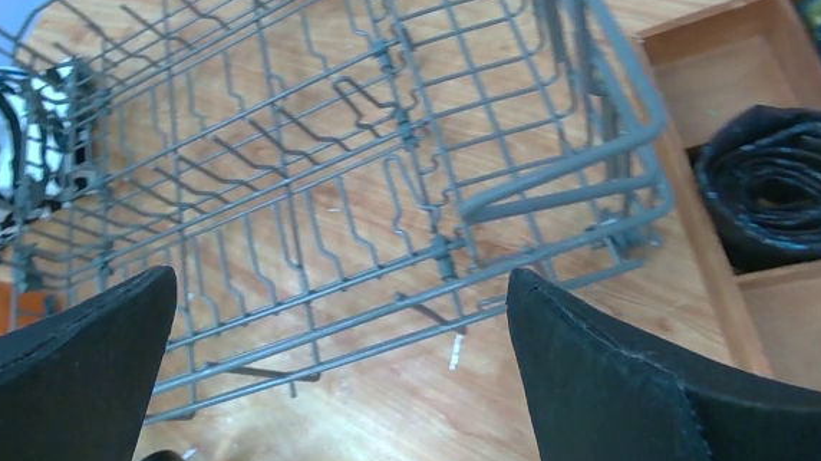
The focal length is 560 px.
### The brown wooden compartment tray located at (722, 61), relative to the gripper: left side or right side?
Right.

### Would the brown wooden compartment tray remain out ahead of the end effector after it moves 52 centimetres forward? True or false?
False.

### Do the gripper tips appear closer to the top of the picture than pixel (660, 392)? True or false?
True.

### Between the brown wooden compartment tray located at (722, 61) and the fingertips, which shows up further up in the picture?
The brown wooden compartment tray located at (722, 61).

